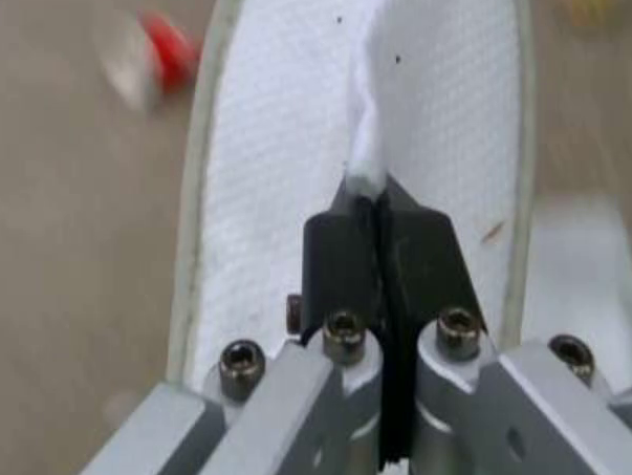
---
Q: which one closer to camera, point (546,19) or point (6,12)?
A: Point (546,19)
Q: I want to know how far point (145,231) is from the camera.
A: Around 506 mm
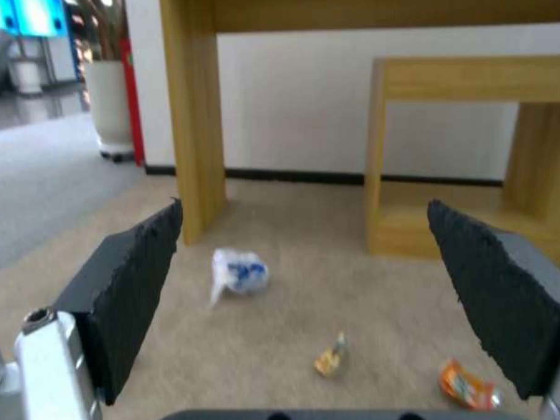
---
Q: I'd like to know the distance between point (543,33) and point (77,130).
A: Around 3501 mm
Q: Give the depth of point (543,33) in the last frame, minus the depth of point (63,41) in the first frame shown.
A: 473 mm
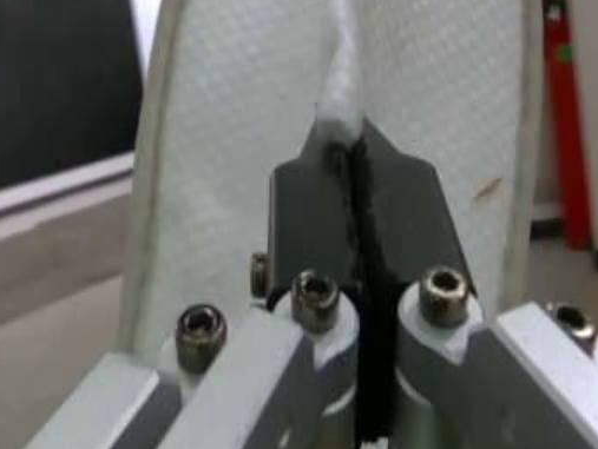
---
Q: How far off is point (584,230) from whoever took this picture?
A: Around 1785 mm
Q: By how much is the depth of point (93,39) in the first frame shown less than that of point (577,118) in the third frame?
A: 952 mm
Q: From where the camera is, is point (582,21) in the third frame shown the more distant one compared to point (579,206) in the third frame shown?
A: No
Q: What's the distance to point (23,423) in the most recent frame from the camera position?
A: Around 1717 mm
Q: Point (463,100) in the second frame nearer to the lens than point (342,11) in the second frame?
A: Yes
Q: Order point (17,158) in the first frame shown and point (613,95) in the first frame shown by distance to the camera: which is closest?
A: Point (613,95) in the first frame shown
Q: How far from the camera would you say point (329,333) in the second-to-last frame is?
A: Around 732 mm
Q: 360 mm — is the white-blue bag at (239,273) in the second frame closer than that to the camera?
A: No
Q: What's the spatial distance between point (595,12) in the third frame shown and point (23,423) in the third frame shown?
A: Around 1859 mm
